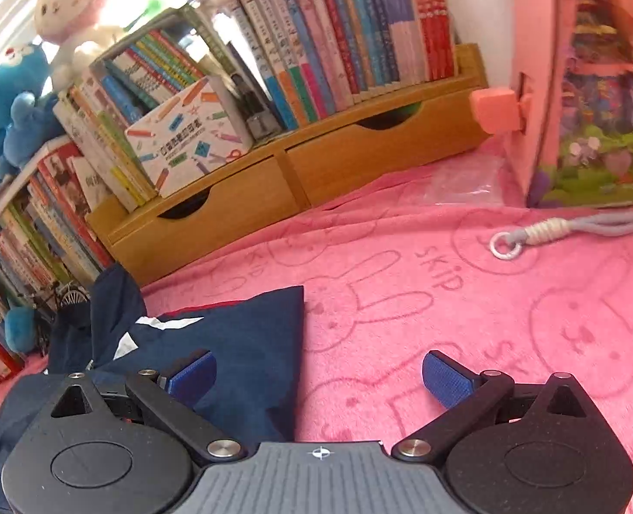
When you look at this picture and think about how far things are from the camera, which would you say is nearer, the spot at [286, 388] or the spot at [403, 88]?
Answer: The spot at [286, 388]
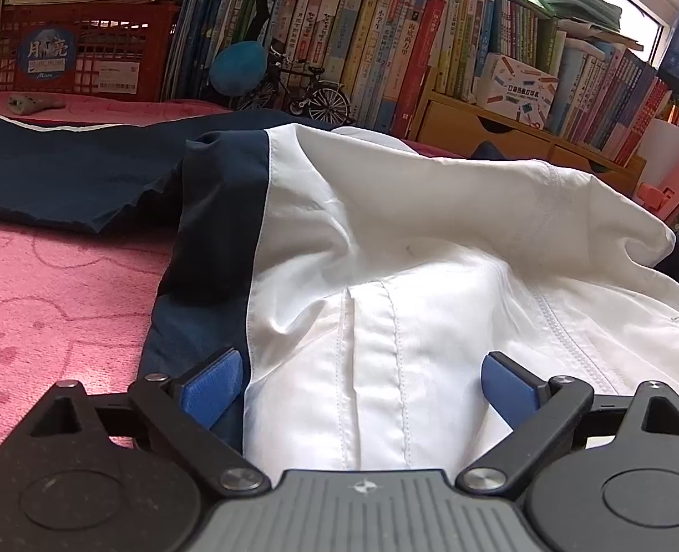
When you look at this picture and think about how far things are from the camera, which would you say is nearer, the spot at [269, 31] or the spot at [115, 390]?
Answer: The spot at [115, 390]
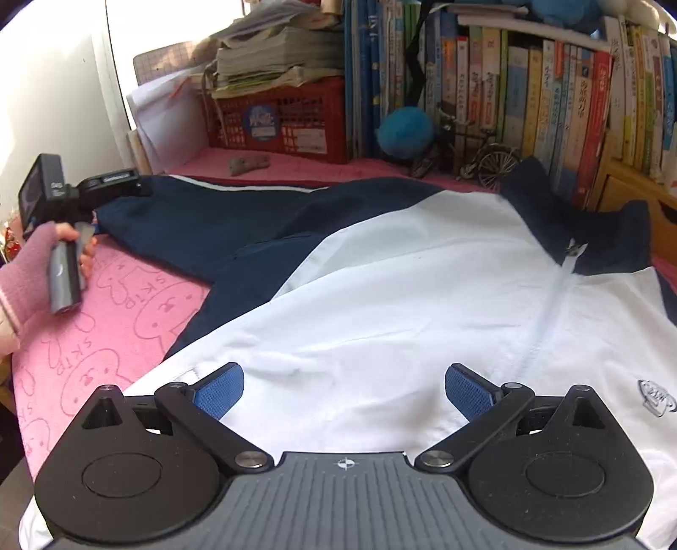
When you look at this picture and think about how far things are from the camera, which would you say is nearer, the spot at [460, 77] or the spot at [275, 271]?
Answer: The spot at [275, 271]
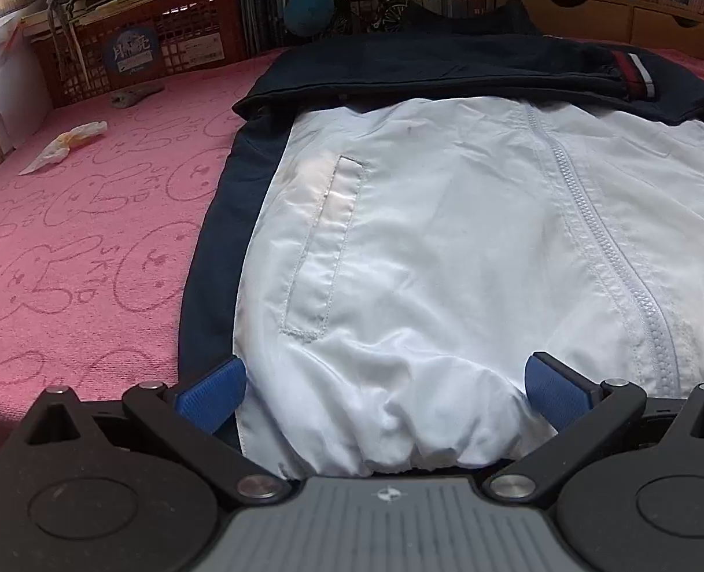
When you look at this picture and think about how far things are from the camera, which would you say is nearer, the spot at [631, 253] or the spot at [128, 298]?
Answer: The spot at [631, 253]
